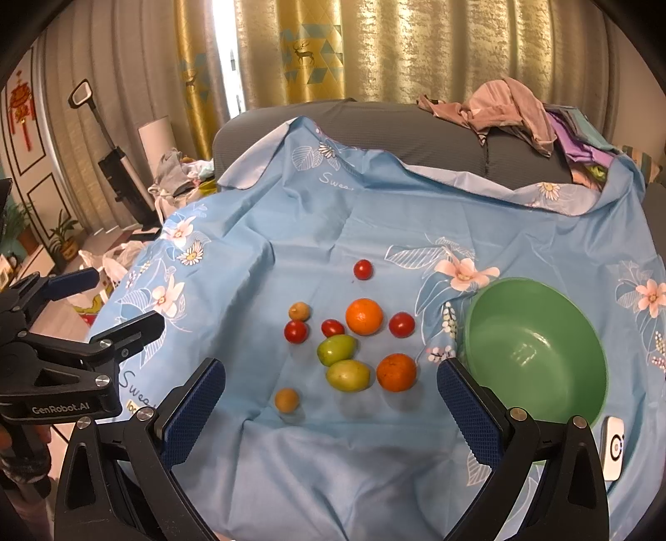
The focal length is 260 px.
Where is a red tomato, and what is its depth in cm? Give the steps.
Location: (401, 326)
Endpoints: (388, 325), (414, 325)
Size in the image = 414 − 388 = 26 px
Physical size ≈ 3.1 cm
Depth = focal length × physical size / size in the image = 260 × 3.1 / 26 = 31.0 cm
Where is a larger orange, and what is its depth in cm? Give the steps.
Location: (364, 316)
Endpoints: (347, 308), (381, 325)
Size in the image = √((381 − 347)² + (325 − 308)²) = 38 px
Physical size ≈ 4.4 cm
Depth = focal length × physical size / size in the image = 260 × 4.4 / 38 = 30.1 cm
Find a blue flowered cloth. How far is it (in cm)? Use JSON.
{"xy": [373, 462], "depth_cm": 18.5}
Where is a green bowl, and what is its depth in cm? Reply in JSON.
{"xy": [533, 348], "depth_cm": 25.9}
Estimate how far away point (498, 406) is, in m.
0.07
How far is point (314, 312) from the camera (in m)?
0.34
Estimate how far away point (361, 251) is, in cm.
38.5
